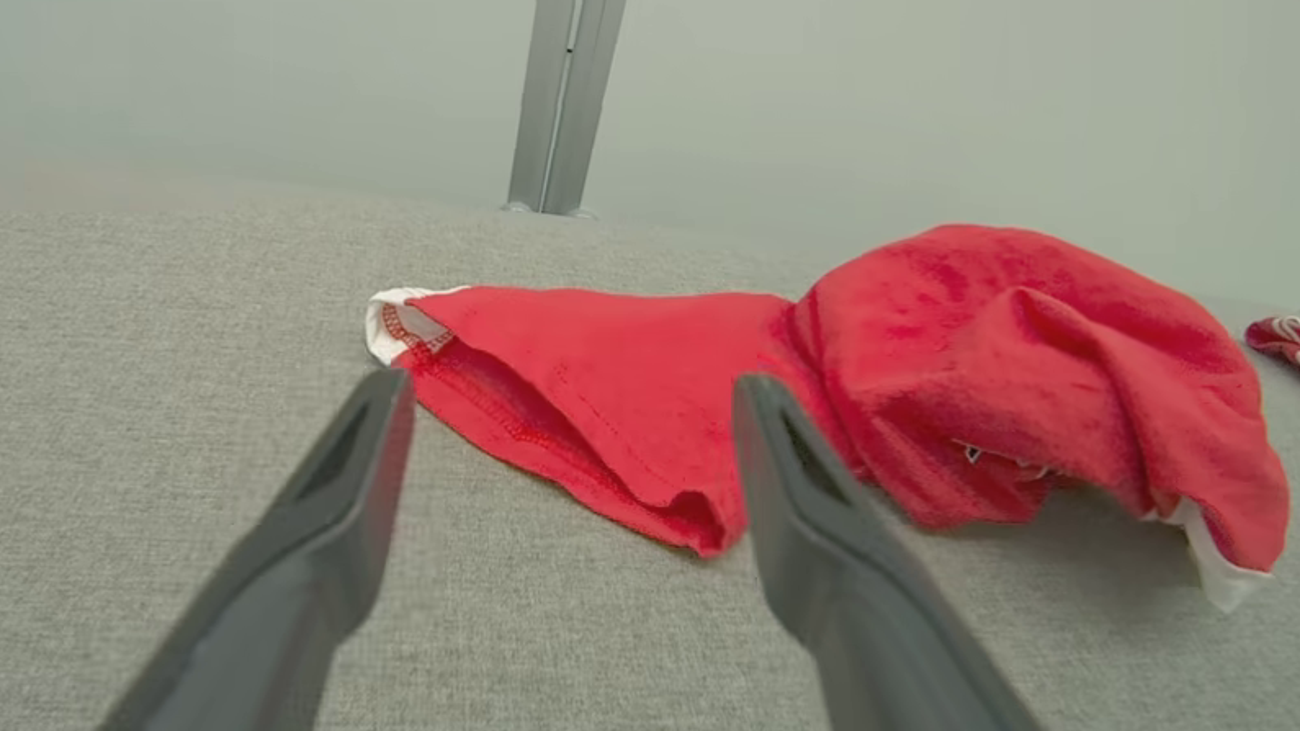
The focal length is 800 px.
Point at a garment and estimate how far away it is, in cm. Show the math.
Position in the image: (995, 367)
Opposite edges: (369, 343), (1264, 432)
Span in the image = sqrt((1264 - 369)**2 + (432 - 343)**2) = 899 px
True span ~ 29.1 cm
Depth = focal length * true span / span in the image = 800 * 29.1 / 899 = 25.9 cm
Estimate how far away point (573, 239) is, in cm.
43.0
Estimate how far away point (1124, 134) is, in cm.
79.5
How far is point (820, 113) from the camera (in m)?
0.755
